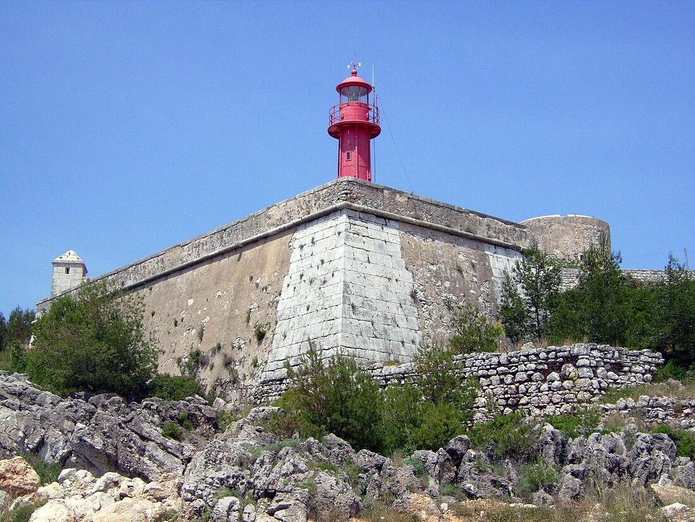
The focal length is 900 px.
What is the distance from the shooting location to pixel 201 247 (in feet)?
81.9

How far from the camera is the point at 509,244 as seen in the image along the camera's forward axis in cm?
2366

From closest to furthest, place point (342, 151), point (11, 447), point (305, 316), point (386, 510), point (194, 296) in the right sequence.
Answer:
point (386, 510)
point (11, 447)
point (305, 316)
point (194, 296)
point (342, 151)

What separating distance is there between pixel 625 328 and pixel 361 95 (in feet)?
47.2

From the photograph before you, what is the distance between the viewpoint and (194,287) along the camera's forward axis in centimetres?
2459

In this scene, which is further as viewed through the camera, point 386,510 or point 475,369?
point 475,369

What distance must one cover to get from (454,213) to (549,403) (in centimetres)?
804

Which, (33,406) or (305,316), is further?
(305,316)

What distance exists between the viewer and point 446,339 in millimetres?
20156

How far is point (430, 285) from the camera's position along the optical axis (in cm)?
2091

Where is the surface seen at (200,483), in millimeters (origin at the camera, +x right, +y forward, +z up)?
(-1870, 11508, -2831)

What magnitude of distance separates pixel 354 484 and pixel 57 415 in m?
5.90

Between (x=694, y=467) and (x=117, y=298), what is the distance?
47.3 ft

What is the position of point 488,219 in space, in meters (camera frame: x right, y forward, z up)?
(3.64, 23.39, 1.06)

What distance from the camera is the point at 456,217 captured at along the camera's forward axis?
2252 centimetres

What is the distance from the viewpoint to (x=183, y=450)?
13.7 metres

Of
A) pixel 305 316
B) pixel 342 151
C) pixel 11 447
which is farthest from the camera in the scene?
pixel 342 151

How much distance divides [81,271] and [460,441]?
25033 mm

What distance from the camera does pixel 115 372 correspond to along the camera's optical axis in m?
18.5

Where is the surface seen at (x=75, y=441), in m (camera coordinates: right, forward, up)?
(-4.06, 13.50, -2.70)

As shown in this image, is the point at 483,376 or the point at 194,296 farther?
the point at 194,296

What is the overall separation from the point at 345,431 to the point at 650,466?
4.61 metres

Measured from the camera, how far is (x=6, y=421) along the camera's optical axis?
14828mm
